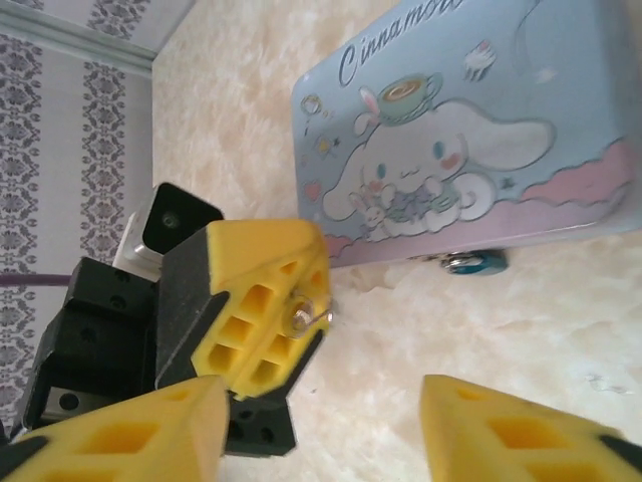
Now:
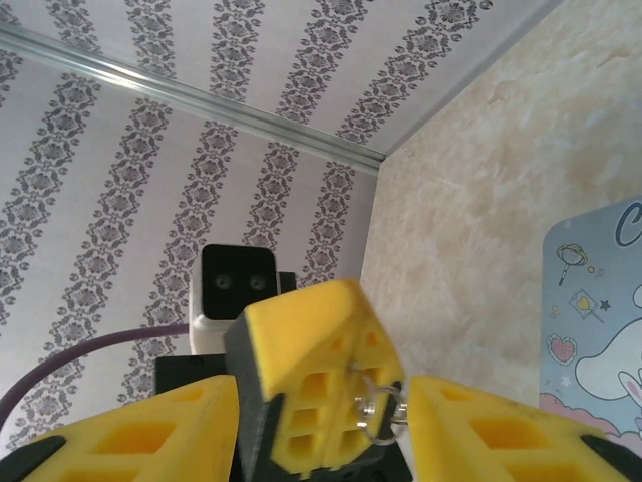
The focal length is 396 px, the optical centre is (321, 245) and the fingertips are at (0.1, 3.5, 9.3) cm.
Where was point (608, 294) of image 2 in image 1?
[338, 131]
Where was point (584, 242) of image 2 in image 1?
[319, 90]
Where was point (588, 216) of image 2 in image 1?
[319, 66]
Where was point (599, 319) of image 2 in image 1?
[333, 156]
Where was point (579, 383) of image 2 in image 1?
[325, 214]
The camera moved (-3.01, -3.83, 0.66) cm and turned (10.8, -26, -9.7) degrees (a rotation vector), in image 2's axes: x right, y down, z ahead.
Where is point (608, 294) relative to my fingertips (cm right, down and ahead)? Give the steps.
Same point in image 1: (338, 131)
Lens distortion: small
Corrected for the turn = (338, 131) rotated by (-10.8, 26, 9.7) degrees = (547, 220)
Parallax in y = 220 − 294 = -74 px
Pixels from centre = 220 − 245 = -25 px
Depth = (focal length × move down − pixels from centre × move ahead) / parallax = (396 × (-3.83) − (-25) × 0.66) / (-74) = (-1516.68 − (-16.5)) / (-74) = -1500.18 / (-74) = 20.3 cm
Right of the camera ≈ 14.9 cm
Down from the camera ≈ 2.6 cm
Offset = (right, down, depth) − fingertips = (14.9, 2.6, 20.3) − (0.1, 3.5, 9.3) = (14.8, -0.9, 11.0) cm
If I closed now, would that point be between the fingertips? no
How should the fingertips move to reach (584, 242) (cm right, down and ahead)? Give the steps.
Same point in image 1: (319, 90)
Lens distortion: small
Corrected for the turn = (319, 90) rotated by (-10.8, 26, 9.7) degrees = (529, 177)
Parallax in y = 177 − 242 = -65 px
Pixels from centre = 177 − 245 = -68 px
Depth = (focal length × move down − pixels from centre × move ahead) / parallax = (396 × (-3.83) − (-68) × 0.66) / (-65) = (-1516.68 − (-44.88)) / (-65) = -1471.8 / (-65) = 22.6 cm
Right of the camera ≈ 15.2 cm
Down from the camera ≈ -0.2 cm
Offset = (right, down, depth) − fingertips = (15.2, -0.2, 22.6) − (0.1, 3.5, 9.3) = (15.1, -3.7, 13.3) cm
If I closed now, would that point be between the fingertips? no
